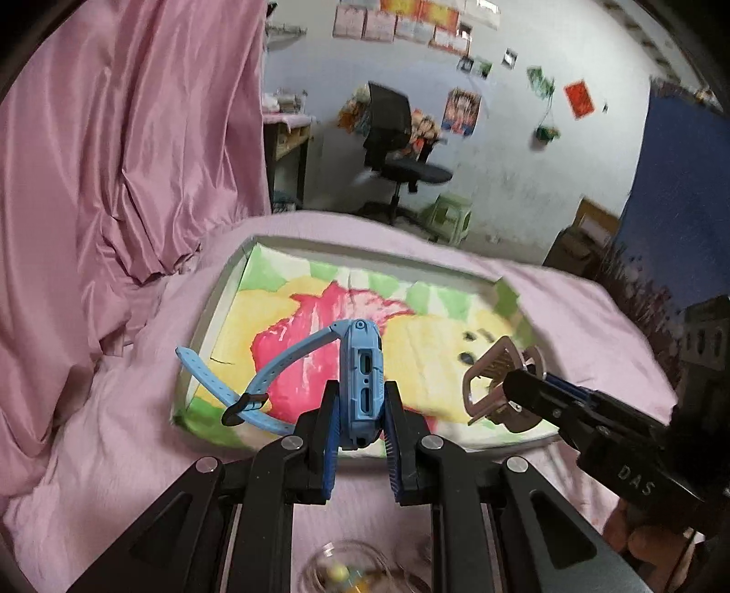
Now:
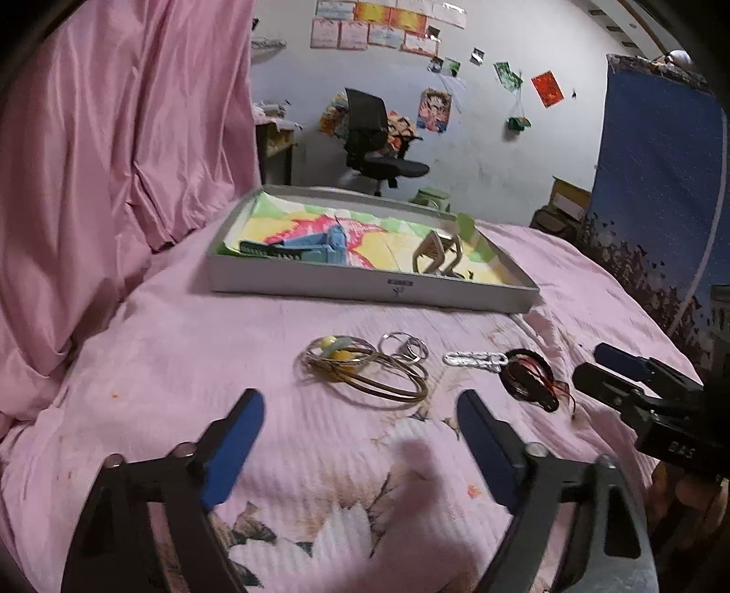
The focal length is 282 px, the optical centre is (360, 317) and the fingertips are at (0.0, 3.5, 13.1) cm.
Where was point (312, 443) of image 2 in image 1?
out of view
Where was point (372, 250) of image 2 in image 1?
[395, 357]
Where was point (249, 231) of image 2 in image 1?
[234, 319]
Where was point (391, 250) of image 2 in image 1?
[417, 356]
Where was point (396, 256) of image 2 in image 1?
[424, 369]
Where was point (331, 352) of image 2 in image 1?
[340, 588]
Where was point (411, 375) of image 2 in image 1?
out of view
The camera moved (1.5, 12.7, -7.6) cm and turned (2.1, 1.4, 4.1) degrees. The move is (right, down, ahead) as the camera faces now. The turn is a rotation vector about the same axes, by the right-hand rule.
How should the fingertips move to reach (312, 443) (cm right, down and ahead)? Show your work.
Same point in image 1: out of view, so can't triangulate
Depth by eye ≈ 11.5 cm
Right of the camera ≈ -2.1 cm
Down from the camera ≈ 5.6 cm
Offset = (right, down, depth) − fingertips = (-2.1, 5.6, 11.5) − (0.0, 3.5, 13.1) = (-2.1, 2.1, -1.6) cm
Would the fingertips close on that exact spot? maybe
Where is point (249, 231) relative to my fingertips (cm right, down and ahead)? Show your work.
Same point in image 1: (234, 319)
Lens distortion: too large to triangulate
Depth by eye ≈ 31.5 cm
Right of the camera ≈ -13.7 cm
Down from the camera ≈ -10.6 cm
Offset = (right, down, depth) − fingertips = (-13.7, -10.6, 31.5) − (0.0, 3.5, 13.1) = (-13.7, -14.1, 18.4) cm
Would the fingertips close on that exact spot? no
